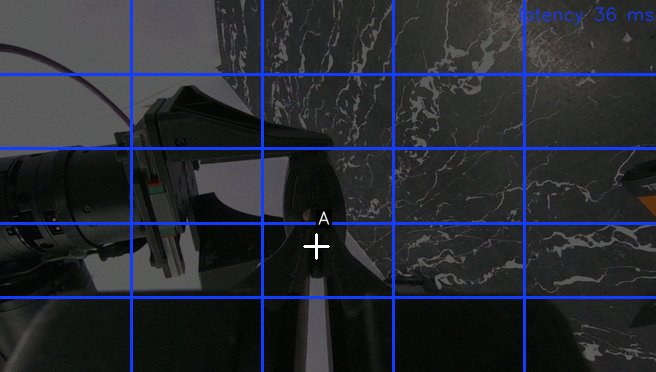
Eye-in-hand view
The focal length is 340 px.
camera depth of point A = 4.3 inches
